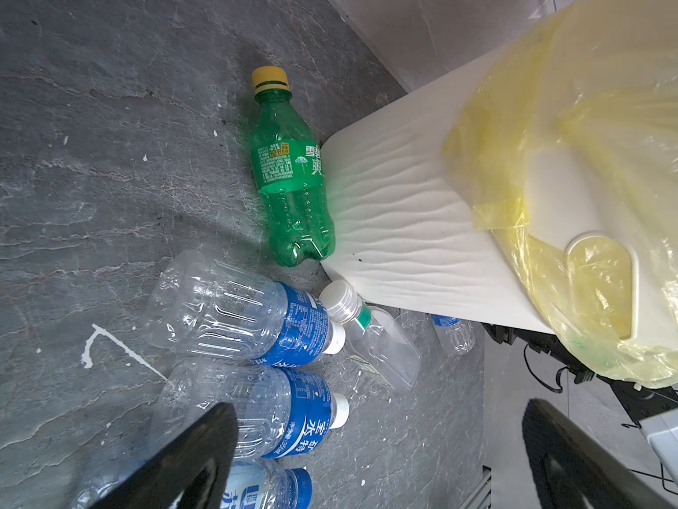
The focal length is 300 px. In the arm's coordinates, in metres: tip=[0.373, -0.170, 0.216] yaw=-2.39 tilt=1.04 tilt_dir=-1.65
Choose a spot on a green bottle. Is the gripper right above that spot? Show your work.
Green bottle: pixel (283, 142)
Where the gripper would land: (159, 354)
Gap right in the image ≈ 0.053 m
Gap up in the image ≈ 0.156 m
Image right, in the arm's axes = (cos(yaw), sin(yaw)) = (cos(-2.39), sin(-2.39)) = (-0.731, -0.683)
Image up, in the arm's axes = (-sin(yaw), cos(yaw)) = (0.683, -0.731)
Move = gap right · image right + gap up · image up = 0.053 · (-0.731, -0.683) + 0.156 · (0.683, -0.731) = (0.068, -0.150) m
Goal = tip + move = (0.373, -0.170) + (0.068, -0.150) = (0.441, -0.320) m
Length of the move = √(0.068² + (-0.150)²) = 0.165 m
Lined up (within 0.02 m)? 0.165 ≥ 0.02, so no
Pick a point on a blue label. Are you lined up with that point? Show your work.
Blue label: pixel (310, 416)
Where the gripper would land: (159, 354)
Gap right in the image ≈ 0.091 m
Gap up in the image ≈ -0.052 m
Image right, in the arm's axes = (cos(yaw), sin(yaw)) = (cos(-2.39), sin(-2.39)) = (-0.731, -0.683)
Image up, in the arm's axes = (-sin(yaw), cos(yaw)) = (0.683, -0.731)
Move = gap right · image right + gap up · image up = 0.091 · (-0.731, -0.683) + (-0.052) · (0.683, -0.731) = (-0.102, -0.024) m
Goal = tip + move = (0.373, -0.170) + (-0.102, -0.024) = (0.271, -0.194) m
Length of the move = √((-0.102)² + (-0.024)²) = 0.105 m
Lined up (within 0.02 m)? 0.105 ≥ 0.02, so no
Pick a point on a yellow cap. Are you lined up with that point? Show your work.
Yellow cap: pixel (269, 76)
Where the gripper would land: (159, 354)
Gap right in the image ≈ 0.044 m
Gap up in the image ≈ 0.213 m
Image right, in the arm's axes = (cos(yaw), sin(yaw)) = (cos(-2.39), sin(-2.39)) = (-0.731, -0.683)
Image up, in the arm's axes = (-sin(yaw), cos(yaw)) = (0.683, -0.731)
Move = gap right · image right + gap up · image up = 0.044 · (-0.731, -0.683) + 0.213 · (0.683, -0.731) = (0.113, -0.186) m
Goal = tip + move = (0.373, -0.170) + (0.113, -0.186) = (0.486, -0.356) m
Length of the move = √(0.113² + (-0.186)²) = 0.218 m
Lined up (within 0.02 m)? 0.218 ≥ 0.02, so no
